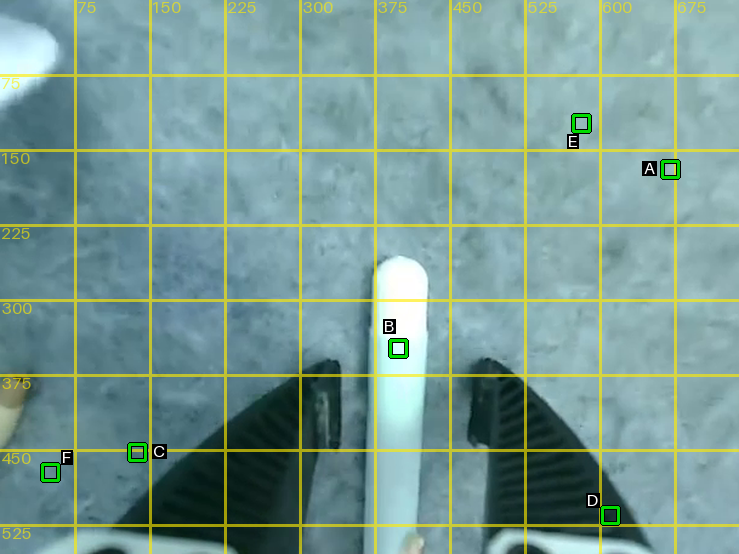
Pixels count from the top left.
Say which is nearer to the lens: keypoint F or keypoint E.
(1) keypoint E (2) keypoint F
1
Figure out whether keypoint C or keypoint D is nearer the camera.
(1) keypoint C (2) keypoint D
2
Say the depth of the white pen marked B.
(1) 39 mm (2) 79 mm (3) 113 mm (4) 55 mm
3
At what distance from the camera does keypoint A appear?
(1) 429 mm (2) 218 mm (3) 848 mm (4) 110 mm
4
